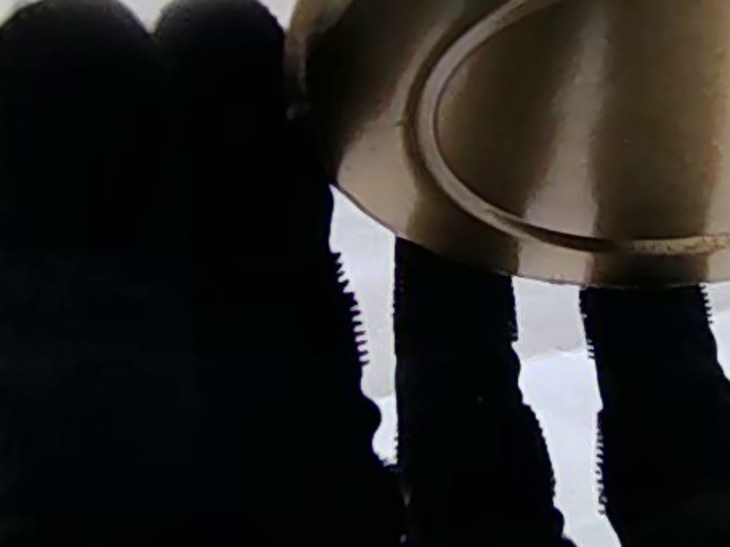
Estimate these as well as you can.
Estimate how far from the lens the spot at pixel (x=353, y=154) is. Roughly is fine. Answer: Looks like 4 inches.
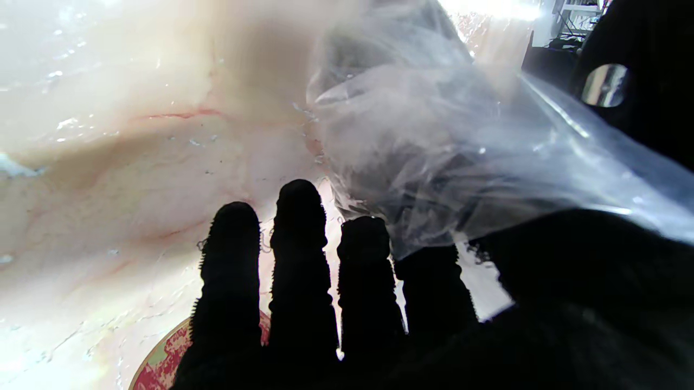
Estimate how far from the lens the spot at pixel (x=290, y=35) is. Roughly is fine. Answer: Looks like 8 inches.
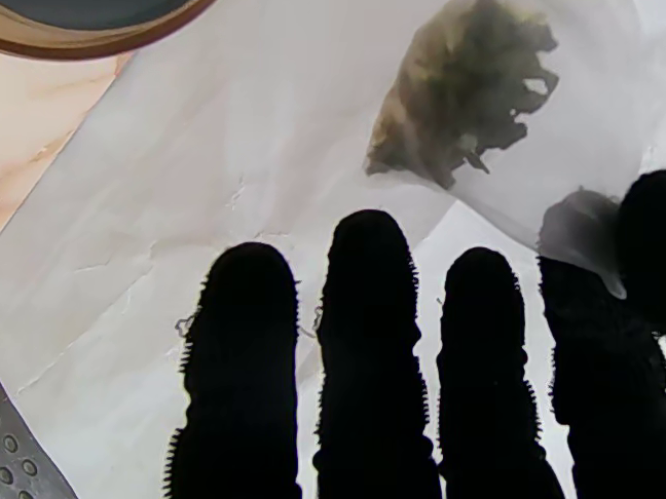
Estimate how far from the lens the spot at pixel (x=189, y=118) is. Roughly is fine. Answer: Looks like 15 inches.
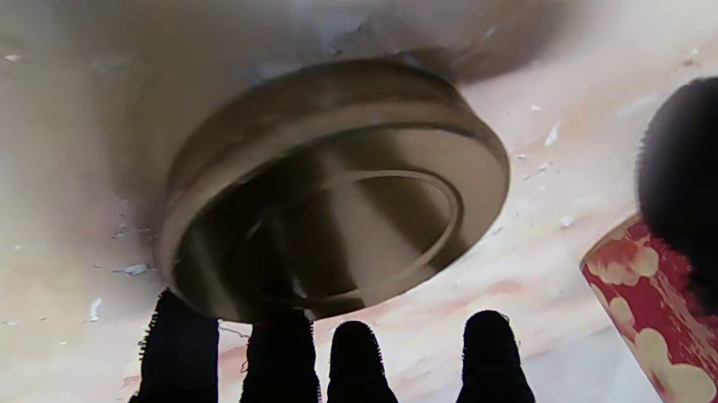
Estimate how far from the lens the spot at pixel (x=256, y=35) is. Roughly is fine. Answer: Looks like 3 inches.
